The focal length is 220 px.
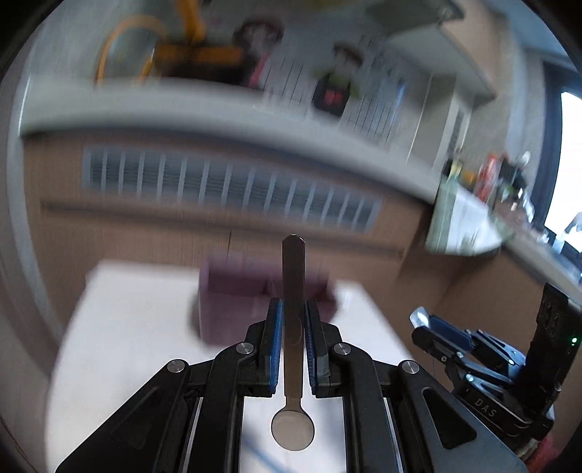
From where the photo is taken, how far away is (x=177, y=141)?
28.5cm

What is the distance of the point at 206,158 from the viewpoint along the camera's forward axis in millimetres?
313

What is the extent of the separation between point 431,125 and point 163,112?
1.190m

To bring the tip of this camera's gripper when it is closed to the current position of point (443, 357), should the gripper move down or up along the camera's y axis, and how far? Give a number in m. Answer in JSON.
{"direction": "down", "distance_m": 0.089}

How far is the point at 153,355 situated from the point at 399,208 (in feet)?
1.813

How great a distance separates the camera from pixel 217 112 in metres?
0.262

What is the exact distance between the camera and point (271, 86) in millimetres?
725

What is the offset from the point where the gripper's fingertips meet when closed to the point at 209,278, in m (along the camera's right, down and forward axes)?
(-0.107, 0.008, 0.147)

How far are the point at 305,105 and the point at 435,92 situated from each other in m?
0.760

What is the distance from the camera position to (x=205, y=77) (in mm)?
388

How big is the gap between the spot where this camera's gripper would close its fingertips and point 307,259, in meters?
0.339

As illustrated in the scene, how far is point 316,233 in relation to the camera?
0.440m

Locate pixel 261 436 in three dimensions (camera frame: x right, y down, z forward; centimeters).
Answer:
(-3.5, 22.1, 18.8)

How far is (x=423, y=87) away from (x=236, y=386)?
1.412 meters

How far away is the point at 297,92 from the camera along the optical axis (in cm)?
76.2

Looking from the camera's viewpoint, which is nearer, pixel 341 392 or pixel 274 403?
pixel 341 392

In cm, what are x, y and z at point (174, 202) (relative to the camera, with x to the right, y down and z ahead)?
(-19.3, -7.0, 32.9)

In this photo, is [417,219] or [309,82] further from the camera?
[309,82]

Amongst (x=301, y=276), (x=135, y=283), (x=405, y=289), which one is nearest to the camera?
(x=301, y=276)

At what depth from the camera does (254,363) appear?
73mm

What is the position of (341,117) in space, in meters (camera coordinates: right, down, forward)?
(0.220, -0.568, 0.864)

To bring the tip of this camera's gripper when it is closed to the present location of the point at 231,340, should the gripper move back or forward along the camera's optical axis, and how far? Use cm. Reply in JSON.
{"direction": "forward", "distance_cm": 14.3}

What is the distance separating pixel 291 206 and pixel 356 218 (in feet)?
0.478

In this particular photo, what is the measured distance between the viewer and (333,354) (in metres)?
0.075

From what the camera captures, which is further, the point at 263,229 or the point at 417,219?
the point at 417,219

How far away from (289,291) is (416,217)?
511 mm

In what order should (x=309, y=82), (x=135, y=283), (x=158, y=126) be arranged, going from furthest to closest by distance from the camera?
(x=309, y=82) > (x=135, y=283) > (x=158, y=126)
